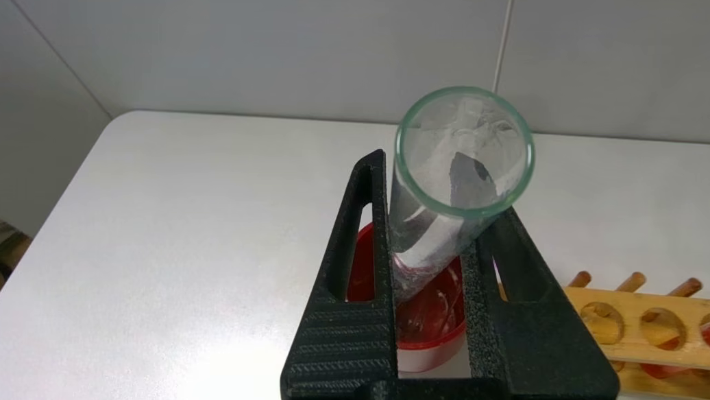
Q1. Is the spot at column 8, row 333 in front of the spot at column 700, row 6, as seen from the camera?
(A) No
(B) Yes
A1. A

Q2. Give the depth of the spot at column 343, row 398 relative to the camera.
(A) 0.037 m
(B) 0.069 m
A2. B

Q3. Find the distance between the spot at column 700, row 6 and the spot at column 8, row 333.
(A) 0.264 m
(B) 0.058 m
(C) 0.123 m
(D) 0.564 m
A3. D

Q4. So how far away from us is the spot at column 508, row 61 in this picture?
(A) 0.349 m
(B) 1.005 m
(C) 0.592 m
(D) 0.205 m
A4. A

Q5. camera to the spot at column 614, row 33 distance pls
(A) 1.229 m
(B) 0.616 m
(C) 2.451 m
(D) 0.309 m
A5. D

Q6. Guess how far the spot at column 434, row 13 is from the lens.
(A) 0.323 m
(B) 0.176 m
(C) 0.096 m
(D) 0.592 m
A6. A

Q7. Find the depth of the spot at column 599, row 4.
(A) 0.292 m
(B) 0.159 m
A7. A

